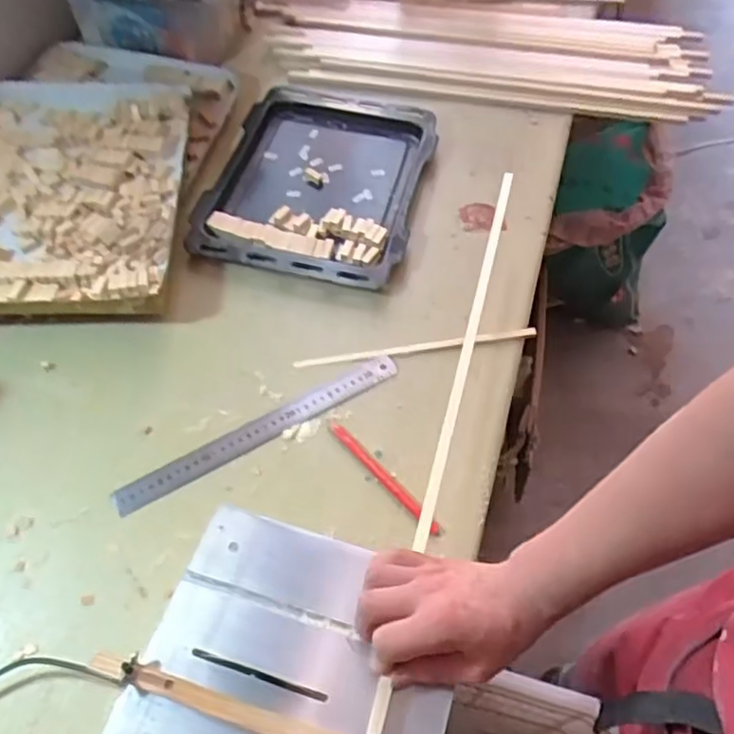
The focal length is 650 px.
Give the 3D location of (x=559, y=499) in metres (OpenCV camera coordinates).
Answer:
(0.417, 0.287, 1.410)

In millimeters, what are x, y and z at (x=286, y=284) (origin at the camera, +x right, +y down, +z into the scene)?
(-99, -103, 818)

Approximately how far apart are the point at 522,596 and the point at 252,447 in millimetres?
341

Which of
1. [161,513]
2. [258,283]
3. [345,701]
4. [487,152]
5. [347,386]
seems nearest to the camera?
[345,701]

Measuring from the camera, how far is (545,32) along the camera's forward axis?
3.724 ft

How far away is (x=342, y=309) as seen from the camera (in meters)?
0.811

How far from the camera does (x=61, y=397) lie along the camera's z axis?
725 mm

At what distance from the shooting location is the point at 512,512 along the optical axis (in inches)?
53.67

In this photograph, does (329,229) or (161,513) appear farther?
(329,229)

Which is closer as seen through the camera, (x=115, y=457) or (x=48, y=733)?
(x=48, y=733)

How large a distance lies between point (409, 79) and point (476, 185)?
228 millimetres

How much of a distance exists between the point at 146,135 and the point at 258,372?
1.277ft

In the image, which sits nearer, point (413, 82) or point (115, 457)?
point (115, 457)

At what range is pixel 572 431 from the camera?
152.4 cm

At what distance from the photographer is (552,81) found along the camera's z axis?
41.42 inches

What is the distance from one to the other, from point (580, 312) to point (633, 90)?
764 mm

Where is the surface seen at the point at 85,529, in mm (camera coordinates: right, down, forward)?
(-276, 160, 646)

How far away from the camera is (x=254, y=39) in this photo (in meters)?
1.047

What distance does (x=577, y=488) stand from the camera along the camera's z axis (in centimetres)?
142.0

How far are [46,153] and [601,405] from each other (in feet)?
4.157

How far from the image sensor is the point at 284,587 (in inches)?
20.55

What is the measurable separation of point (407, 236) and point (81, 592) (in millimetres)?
543

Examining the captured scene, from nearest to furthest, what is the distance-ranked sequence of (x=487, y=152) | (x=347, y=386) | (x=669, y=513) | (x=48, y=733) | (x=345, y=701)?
(x=669, y=513)
(x=345, y=701)
(x=48, y=733)
(x=347, y=386)
(x=487, y=152)
